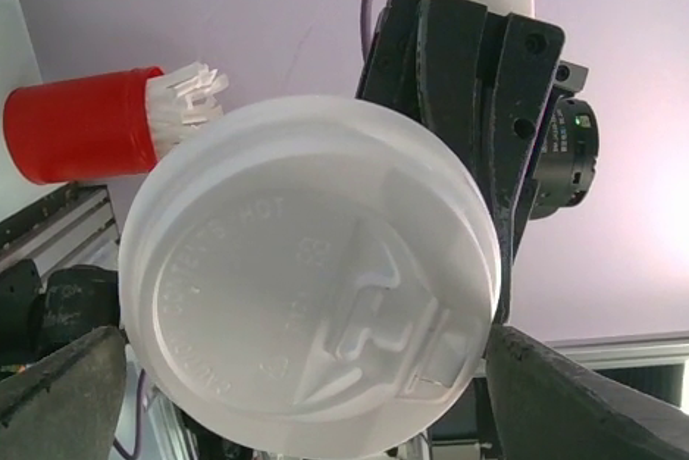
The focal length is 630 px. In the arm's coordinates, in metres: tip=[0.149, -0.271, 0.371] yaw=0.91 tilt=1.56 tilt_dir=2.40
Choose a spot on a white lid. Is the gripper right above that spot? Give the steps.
White lid: pixel (309, 260)
Where the gripper would land: (303, 337)
Offset right in the picture ≈ -0.021 m
Offset up in the picture ≈ 0.007 m
Picture right, in the arm's axes = (cos(yaw), sin(yaw)) = (cos(0.91), sin(0.91)) = (0.614, 0.790)
Picture up, in the arm's axes = (-sin(yaw), cos(yaw)) = (-0.790, 0.614)
Move = offset right × picture right + offset up × picture up = -0.021 × (0.614, 0.790) + 0.007 × (-0.790, 0.614) = (-0.018, -0.012) m
New position = tip + move = (0.149, -0.271) + (-0.018, -0.012) = (0.131, -0.283) m
Distance to move = √((-0.018)² + (-0.012)²) = 0.022 m
Lined up (within 0.02 m)? 0.022 ≥ 0.02, so no
